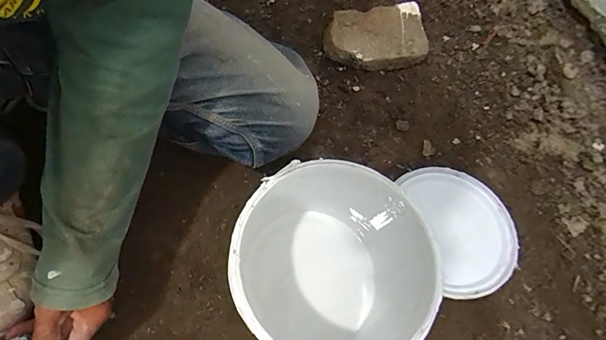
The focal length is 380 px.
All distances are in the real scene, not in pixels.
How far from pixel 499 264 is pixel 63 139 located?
53.3 cm

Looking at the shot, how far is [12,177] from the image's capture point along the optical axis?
15.95 inches

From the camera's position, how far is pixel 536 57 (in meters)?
0.668

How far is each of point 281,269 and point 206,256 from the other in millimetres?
103

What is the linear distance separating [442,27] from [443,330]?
49.0 centimetres

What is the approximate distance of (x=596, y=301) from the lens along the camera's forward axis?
55.3 cm

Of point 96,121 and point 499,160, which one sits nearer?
point 96,121

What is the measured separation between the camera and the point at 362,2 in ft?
2.269

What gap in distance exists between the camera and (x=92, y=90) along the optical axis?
303mm

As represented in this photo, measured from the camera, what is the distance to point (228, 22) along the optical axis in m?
0.456

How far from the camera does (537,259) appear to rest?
55.5 centimetres

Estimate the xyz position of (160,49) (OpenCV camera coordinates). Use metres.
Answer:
(-0.121, -0.103, 0.308)

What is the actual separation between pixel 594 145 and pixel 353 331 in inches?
18.49

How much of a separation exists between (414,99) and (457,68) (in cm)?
10.1

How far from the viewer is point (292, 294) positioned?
18.85 inches

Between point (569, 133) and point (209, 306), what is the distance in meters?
0.600

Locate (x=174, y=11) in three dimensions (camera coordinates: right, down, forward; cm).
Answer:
(-10.5, -12.9, 29.5)

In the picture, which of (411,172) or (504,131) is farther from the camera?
(504,131)

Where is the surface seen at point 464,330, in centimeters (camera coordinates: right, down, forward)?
(19.7, 19.9, 51.0)

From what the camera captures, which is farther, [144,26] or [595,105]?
[595,105]

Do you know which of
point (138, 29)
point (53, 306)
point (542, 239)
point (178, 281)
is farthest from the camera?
point (542, 239)

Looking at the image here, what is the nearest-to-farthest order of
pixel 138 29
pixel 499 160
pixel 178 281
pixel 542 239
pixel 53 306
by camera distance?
pixel 138 29
pixel 53 306
pixel 178 281
pixel 542 239
pixel 499 160

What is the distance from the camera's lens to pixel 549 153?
63.7 cm
